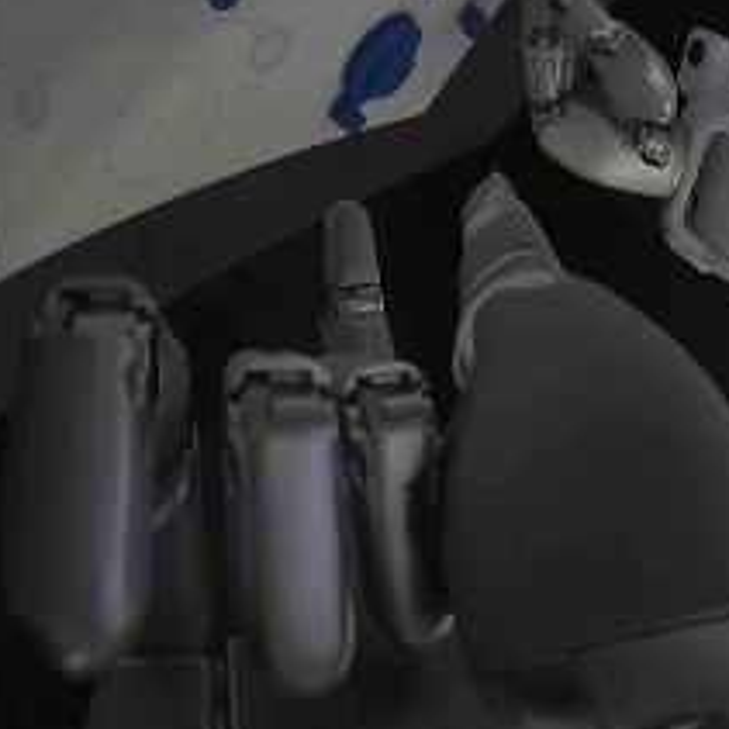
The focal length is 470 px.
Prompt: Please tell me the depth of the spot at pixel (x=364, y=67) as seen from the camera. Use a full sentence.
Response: The spot at pixel (x=364, y=67) sits 27.4 centimetres from the camera.

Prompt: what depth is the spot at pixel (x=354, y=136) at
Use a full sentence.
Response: From the look of it, the spot at pixel (x=354, y=136) is 39.2 centimetres from the camera.

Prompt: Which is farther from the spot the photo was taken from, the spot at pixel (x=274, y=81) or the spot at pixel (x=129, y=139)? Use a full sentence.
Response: Depth comparison of the spot at pixel (x=274, y=81) and the spot at pixel (x=129, y=139): the farther is the spot at pixel (x=274, y=81).

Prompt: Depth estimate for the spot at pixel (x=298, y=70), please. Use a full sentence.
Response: From the viewpoint of this photo, the spot at pixel (x=298, y=70) is 24.9 centimetres away.

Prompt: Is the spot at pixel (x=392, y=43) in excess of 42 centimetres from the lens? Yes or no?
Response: No

